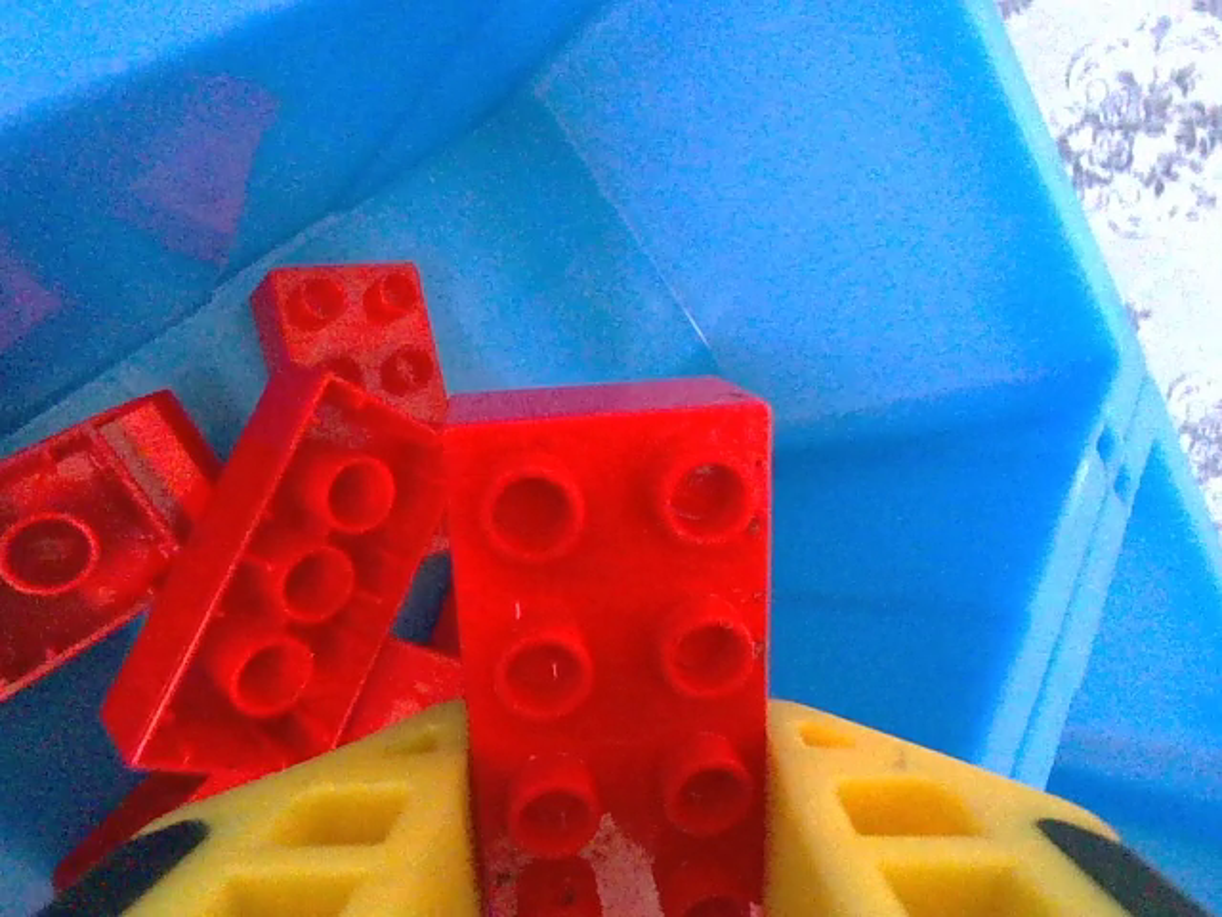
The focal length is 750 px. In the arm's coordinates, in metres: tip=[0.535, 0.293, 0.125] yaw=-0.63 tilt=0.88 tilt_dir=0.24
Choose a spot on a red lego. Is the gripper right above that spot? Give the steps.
Red lego: pixel (611, 553)
Spot straight below the gripper: (622, 741)
Offset right in the image ≈ -0.016 m
Offset up in the image ≈ 0.022 m
Image right, in the arm's axes = (cos(yaw), sin(yaw)) = (cos(-0.63), sin(-0.63)) = (0.808, -0.589)
Image up, in the arm's axes = (-sin(yaw), cos(yaw)) = (0.589, 0.808)
Move = offset right × image right + offset up × image up = -0.016 × (0.808, -0.589) + 0.022 × (0.589, 0.808) = (0.000, 0.027) m
Target = tip + move = (0.535, 0.293) + (0.000, 0.027) = (0.535, 0.320) m
Distance to move = √(0.000² + 0.027²) = 0.027 m
Lined up (within 0.02 m)? 0.027 ≥ 0.02, so no
